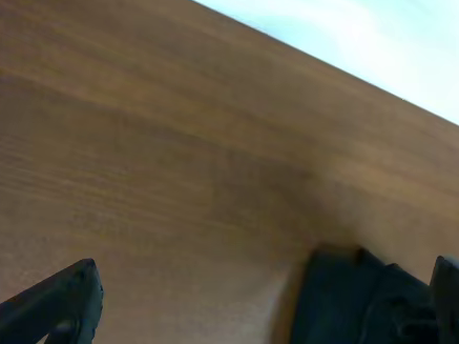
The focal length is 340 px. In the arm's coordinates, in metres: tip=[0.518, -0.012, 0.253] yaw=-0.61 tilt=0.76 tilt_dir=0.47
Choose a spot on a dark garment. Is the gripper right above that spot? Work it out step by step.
Dark garment: pixel (364, 302)
Going straight down, the gripper lands at: (156, 238)
Offset right in the image: about 0.249 m
Offset up in the image: about -0.079 m
Image right, in the arm's axes = (cos(yaw), sin(yaw)) = (cos(-0.61), sin(-0.61)) = (0.820, -0.573)
Image up, in the arm's axes = (-sin(yaw), cos(yaw)) = (0.573, 0.820)
Move = offset right * image right + offset up * image up = 0.249 * (0.820, -0.573) + (-0.079) * (0.573, 0.820) = (0.159, -0.207) m
New position = tip + move = (0.518, -0.012) + (0.159, -0.207) = (0.677, -0.219) m
Distance to move = sqrt(0.159^2 + (-0.207)^2) = 0.261 m
Lined up (within 0.02 m)? 0.261 >= 0.02, so no
